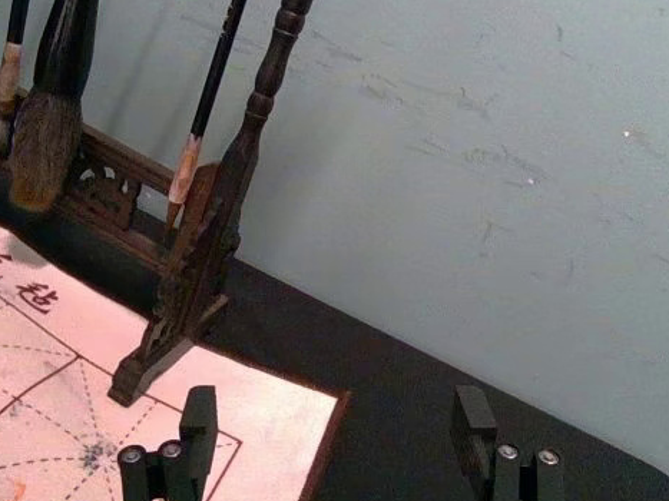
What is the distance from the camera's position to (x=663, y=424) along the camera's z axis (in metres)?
0.416

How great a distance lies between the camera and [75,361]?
0.961ft

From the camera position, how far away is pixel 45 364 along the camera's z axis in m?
0.281

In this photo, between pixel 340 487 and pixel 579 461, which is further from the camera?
pixel 579 461

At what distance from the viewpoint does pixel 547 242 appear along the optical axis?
387 millimetres

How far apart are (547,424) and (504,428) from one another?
42 millimetres

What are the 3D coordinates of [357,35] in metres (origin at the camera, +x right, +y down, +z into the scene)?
(0.015, -0.142, 0.366)

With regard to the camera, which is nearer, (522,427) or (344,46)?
(344,46)

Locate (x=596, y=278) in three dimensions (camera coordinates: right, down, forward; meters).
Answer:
(0.177, 0.018, 0.389)

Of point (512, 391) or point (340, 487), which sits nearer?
point (340, 487)

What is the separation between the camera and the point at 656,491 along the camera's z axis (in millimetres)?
398

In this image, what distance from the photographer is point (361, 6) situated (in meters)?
0.359

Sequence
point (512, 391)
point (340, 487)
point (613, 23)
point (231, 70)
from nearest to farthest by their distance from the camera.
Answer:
point (340, 487) → point (613, 23) → point (231, 70) → point (512, 391)

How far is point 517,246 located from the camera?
1.289ft

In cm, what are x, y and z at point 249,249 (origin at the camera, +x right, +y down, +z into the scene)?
(-6.6, -0.1, 43.5)

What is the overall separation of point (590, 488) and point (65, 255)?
0.373 m

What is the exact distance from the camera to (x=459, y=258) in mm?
405

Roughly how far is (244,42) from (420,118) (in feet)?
0.439

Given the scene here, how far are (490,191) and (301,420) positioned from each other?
195 millimetres

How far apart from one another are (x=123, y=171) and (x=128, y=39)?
0.531ft

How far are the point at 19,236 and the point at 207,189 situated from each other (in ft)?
0.527

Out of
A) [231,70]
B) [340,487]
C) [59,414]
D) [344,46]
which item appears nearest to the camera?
[59,414]

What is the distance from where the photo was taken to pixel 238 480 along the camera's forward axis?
27.2cm
